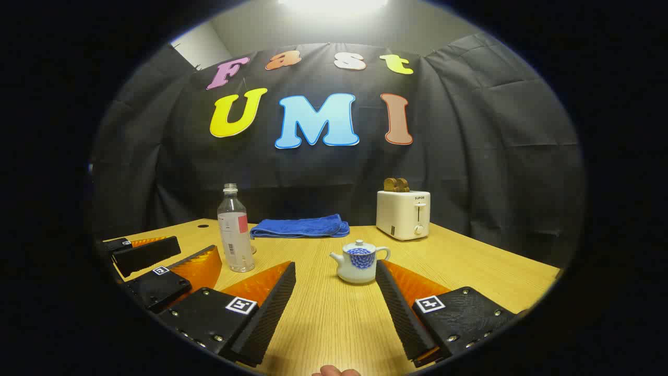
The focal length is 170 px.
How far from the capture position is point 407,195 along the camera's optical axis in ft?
1.457

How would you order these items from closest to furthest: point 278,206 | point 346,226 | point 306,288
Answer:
point 306,288 → point 346,226 → point 278,206

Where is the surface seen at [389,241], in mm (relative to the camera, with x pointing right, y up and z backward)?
(169, -172, -480)

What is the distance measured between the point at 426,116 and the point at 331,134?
519mm

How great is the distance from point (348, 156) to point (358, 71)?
566 mm

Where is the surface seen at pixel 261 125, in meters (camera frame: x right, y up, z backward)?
(-0.321, 0.331, -0.629)

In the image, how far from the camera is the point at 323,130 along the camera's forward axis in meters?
0.650

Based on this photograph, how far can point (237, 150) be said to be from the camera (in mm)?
628

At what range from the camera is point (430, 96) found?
66.8cm

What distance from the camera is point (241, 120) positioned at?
0.611 m

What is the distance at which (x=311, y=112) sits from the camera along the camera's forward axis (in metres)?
0.645

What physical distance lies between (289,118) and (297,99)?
12.3 centimetres

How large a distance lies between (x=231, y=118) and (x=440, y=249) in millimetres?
994

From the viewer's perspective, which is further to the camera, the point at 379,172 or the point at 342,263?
the point at 379,172

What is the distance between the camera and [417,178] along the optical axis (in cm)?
69.4

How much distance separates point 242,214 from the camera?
0.274 meters

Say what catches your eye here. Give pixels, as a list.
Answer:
- table (469,271)

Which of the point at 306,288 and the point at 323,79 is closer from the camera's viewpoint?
the point at 306,288
